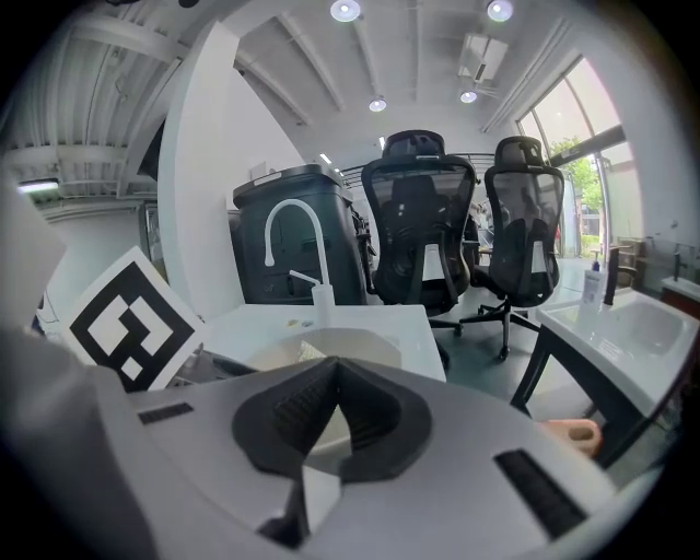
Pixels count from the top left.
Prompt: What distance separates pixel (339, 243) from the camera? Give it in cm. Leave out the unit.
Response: 68.4

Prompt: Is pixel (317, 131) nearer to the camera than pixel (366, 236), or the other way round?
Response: pixel (366, 236)

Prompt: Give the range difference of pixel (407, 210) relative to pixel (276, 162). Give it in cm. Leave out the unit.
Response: -127.8

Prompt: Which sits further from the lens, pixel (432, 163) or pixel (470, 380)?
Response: pixel (470, 380)

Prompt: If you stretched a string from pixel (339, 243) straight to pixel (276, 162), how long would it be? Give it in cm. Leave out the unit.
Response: 215.2

